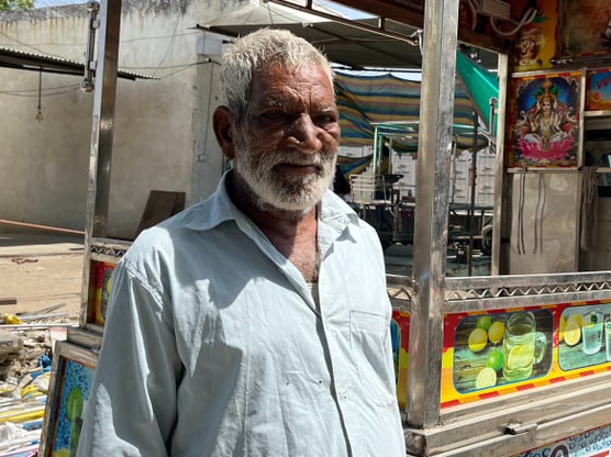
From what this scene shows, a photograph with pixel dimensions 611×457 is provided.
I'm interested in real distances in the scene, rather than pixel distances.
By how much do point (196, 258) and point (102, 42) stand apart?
2197mm

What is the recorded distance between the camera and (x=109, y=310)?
1349mm

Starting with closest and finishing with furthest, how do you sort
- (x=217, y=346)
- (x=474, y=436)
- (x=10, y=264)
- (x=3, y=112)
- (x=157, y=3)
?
1. (x=217, y=346)
2. (x=474, y=436)
3. (x=10, y=264)
4. (x=157, y=3)
5. (x=3, y=112)

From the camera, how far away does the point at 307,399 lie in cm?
138

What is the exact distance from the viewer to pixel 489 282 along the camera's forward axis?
84.7 inches

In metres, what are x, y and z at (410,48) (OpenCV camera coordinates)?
(1.17, -2.01, 8.35)

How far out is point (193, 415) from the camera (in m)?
1.36

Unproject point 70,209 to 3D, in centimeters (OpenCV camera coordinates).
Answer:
(-499, -43, 1701)

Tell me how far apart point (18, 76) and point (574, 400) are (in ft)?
57.4

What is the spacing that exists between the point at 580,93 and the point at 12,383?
4.60 metres

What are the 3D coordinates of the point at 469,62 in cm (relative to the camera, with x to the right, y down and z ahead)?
(154, -156, 695)

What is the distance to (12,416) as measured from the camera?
17.0 feet

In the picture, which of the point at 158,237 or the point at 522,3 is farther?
the point at 522,3

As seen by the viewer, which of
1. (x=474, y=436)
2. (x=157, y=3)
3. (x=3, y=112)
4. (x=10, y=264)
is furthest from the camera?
(x=3, y=112)

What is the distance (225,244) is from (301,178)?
0.63 ft

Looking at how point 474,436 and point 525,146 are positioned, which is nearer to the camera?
point 474,436

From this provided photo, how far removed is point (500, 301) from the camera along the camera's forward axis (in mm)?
2180

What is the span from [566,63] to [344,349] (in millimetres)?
4394

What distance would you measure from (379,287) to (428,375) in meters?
0.48

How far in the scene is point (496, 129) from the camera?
6244mm

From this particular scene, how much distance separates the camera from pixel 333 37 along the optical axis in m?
8.12

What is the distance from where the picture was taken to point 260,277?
1417 millimetres

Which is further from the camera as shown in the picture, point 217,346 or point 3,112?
point 3,112
